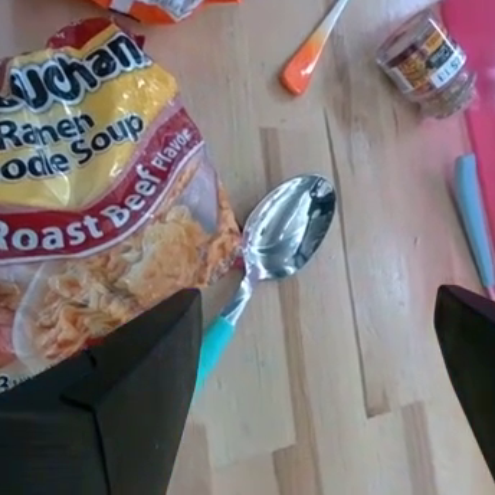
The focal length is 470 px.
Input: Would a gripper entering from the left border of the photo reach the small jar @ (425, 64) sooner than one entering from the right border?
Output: no
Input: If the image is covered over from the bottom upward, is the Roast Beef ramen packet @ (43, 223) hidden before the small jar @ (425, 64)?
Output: yes
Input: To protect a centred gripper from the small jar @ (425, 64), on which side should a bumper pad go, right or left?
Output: right
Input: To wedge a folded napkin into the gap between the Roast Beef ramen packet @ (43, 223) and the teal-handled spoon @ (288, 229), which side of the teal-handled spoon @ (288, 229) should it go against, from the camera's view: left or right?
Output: left
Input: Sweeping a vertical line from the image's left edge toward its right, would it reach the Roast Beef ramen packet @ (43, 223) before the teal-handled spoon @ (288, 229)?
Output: yes
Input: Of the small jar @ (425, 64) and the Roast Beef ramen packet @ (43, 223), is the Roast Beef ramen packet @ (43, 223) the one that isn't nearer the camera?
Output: no
